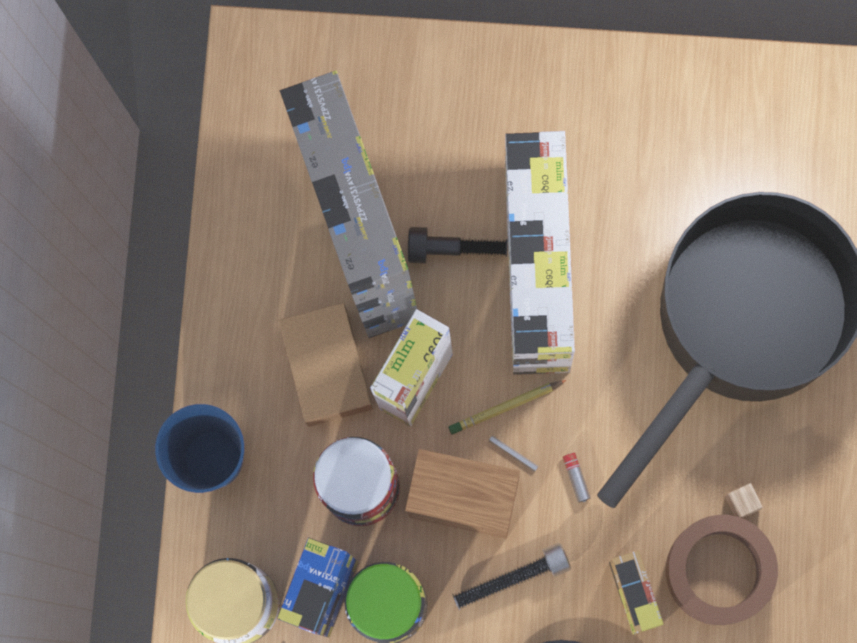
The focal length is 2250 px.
3D dist the box located at (635,592) to the cup located at (200,449):
0.48 metres
the bolt located at (448,246) / the pencil located at (503,406) distance:
0.18 metres
real distance point (74,199) to point (456,473):
0.69 metres
more distant: the box located at (635,592) or point (74,199):
point (74,199)
the cup located at (200,449) camera depth:
2.34 metres
measured depth of the bolt located at (448,246):
2.34 metres
depth of the pencil located at (503,406):
2.33 metres
true distance point (536,191) to point (193,38):
0.99 metres
